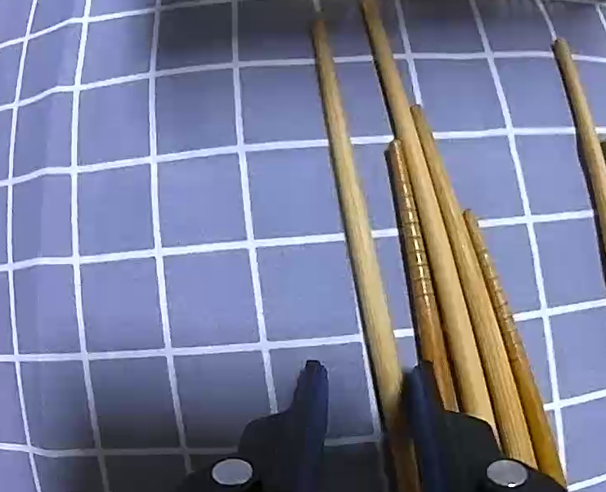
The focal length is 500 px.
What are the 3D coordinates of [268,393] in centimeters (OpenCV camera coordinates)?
(-1.0, 3.9, 13.0)

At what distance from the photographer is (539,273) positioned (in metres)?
0.13

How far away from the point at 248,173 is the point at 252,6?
5.8cm

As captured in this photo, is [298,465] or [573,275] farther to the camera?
[573,275]

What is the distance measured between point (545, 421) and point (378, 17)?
13.3 cm

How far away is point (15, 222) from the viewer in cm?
14.0

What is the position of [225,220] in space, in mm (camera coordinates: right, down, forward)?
(-22, -7, 138)

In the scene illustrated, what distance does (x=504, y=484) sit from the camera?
2.79 inches

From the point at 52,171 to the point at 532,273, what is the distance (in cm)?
14.8

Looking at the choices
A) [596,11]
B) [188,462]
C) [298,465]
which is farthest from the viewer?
[596,11]

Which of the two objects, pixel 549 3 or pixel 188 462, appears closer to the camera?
pixel 188 462

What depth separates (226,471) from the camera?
3.21 inches

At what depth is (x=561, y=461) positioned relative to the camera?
0.404 feet

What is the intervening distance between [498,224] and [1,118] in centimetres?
16.5

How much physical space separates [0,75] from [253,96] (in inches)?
3.82

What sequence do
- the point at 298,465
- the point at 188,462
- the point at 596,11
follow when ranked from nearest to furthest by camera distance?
the point at 298,465
the point at 188,462
the point at 596,11

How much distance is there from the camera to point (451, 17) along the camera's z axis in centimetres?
14.8

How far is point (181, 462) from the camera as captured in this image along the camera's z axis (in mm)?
127

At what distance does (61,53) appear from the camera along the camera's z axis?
0.15 m

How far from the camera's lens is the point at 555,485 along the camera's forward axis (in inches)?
2.69

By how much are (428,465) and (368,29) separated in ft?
0.41

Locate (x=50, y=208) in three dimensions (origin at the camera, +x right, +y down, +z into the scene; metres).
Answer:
(-0.078, -0.011, 0.141)
